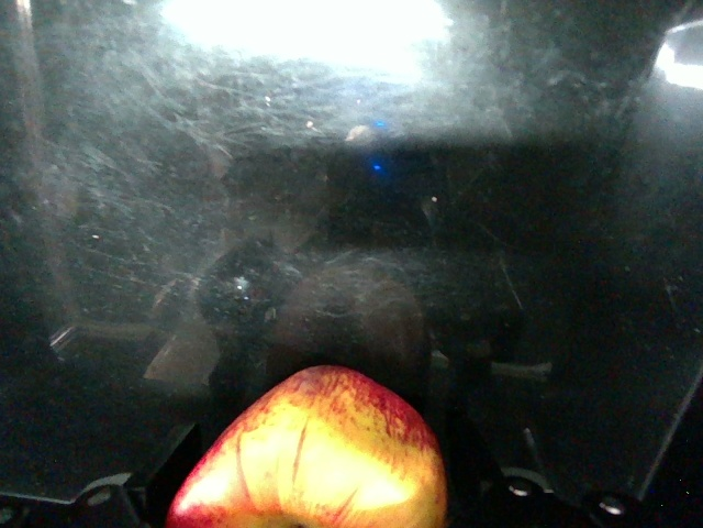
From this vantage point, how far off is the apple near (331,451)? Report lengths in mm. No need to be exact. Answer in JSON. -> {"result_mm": 107}
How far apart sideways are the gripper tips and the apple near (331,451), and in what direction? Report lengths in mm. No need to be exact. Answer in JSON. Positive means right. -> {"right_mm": 4}
